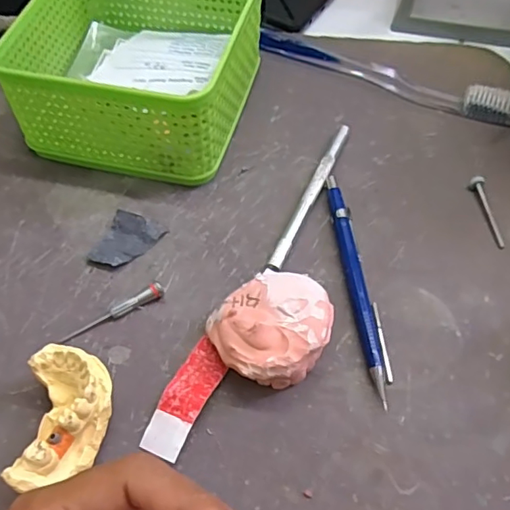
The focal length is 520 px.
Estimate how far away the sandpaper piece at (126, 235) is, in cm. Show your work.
Edges: (142, 215), (107, 268)
True size across the view ≈ 3.6 cm
Size in pixels = √((142 - 107)² + (268 - 215)²) = 64 px
Depth = focal length · true size / size in pixels = 520 · 3.6 / 64 = 29.2 cm
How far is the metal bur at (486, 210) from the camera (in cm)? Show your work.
Edges: (476, 176), (500, 249)
True size across the view ≈ 4.3 cm
Size in pixels = √((500 - 476)² + (249 - 176)²) = 77 px
Depth = focal length · true size / size in pixels = 520 · 4.3 / 77 = 29.0 cm
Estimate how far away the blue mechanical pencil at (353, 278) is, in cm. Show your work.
Edges: (328, 177), (386, 408)
True size across the view ≈ 12.4 cm
Size in pixels = √((386 - 328)² + (408 - 177)²) = 238 px
Depth = focal length · true size / size in pixels = 520 · 12.4 / 238 = 27.1 cm
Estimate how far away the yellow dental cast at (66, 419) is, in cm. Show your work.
Edges: (58, 344), (22, 493)
True size across the view ≈ 6.9 cm
Size in pixels = √((58 - 22)² + (493 - 344)²) = 153 px
Depth = focal length · true size / size in pixels = 520 · 6.9 / 153 = 23.5 cm
